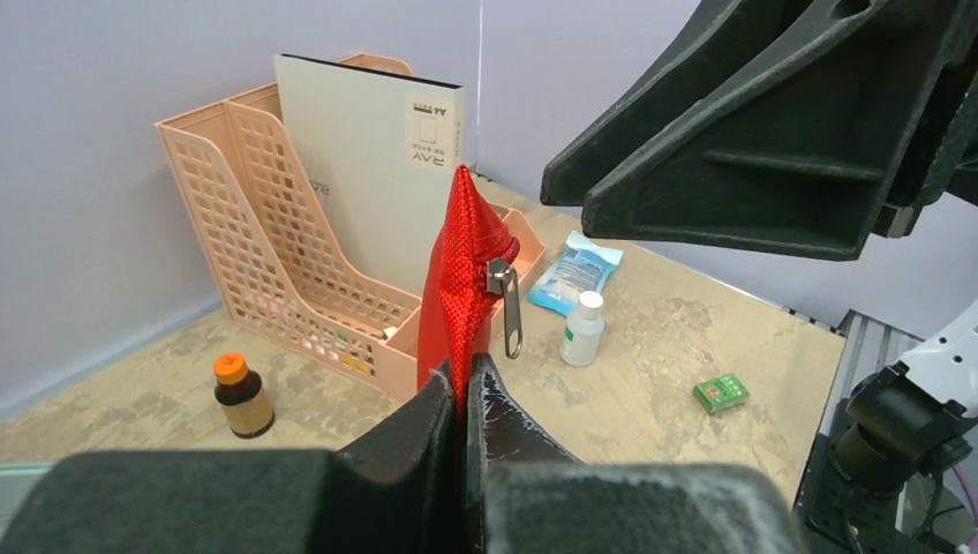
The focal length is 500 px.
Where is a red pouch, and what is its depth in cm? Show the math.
Pixel: (476, 247)
Endpoints: (464, 411), (480, 195)
Apparent size = √((480 − 464)² + (411 − 195)²) = 217 px
Actual size ≈ 5.2 cm
Distance = focal length × actual size ÷ apparent size = 500 × 5.2 ÷ 217 = 12.0 cm
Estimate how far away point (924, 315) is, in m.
0.689
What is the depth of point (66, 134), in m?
0.490
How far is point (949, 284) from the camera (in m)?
0.652
